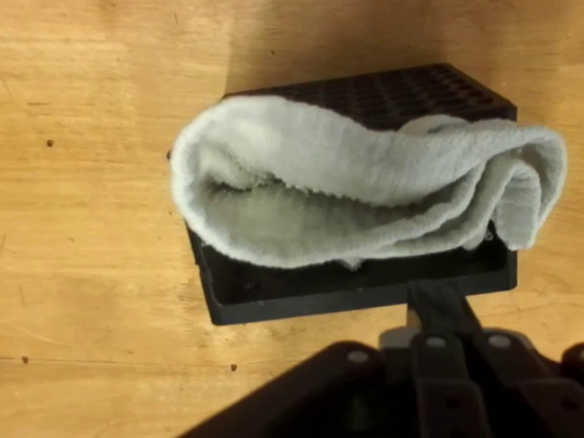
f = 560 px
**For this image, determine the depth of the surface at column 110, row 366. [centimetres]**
42.8 centimetres

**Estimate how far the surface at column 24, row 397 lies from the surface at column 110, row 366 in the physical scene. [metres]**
0.077 metres

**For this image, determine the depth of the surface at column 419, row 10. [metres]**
0.319 metres

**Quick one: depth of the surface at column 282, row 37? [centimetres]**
33.0 centimetres

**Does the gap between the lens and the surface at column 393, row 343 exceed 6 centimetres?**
Yes

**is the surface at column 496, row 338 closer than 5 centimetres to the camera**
No

